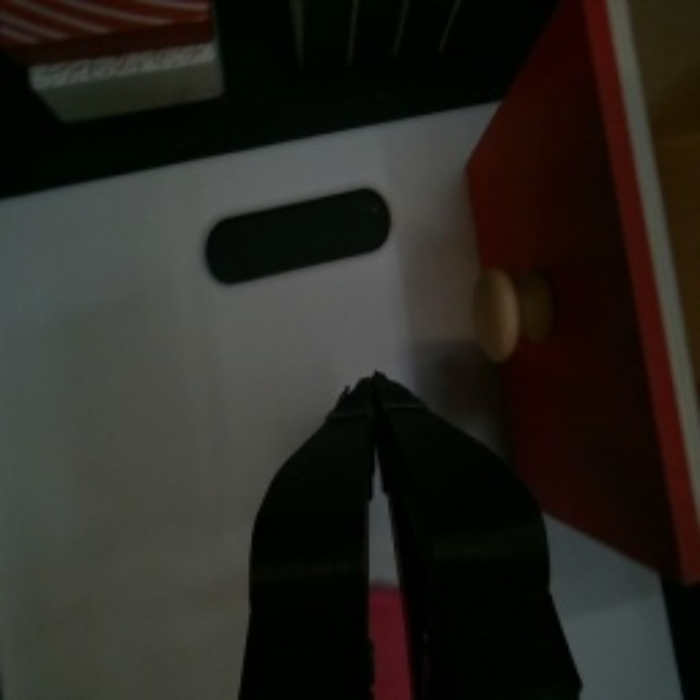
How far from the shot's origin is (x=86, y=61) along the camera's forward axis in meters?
0.176
